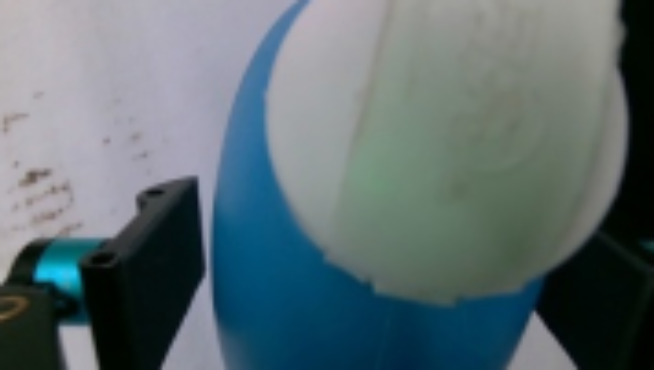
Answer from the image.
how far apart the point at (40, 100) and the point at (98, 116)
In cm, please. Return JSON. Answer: {"value_cm": 3.2}
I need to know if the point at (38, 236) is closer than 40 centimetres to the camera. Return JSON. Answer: {"value": true}
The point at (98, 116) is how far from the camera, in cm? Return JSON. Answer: {"value_cm": 23.2}
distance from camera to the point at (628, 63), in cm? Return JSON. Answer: {"value_cm": 30.7}
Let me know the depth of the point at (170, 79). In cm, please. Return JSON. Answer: {"value_cm": 23.7}
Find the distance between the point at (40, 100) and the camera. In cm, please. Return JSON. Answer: {"value_cm": 23.2}
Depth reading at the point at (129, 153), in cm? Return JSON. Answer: {"value_cm": 22.9}
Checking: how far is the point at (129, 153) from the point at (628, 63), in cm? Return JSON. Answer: {"value_cm": 32.2}
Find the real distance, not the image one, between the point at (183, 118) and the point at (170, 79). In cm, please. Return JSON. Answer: {"value_cm": 2.3}
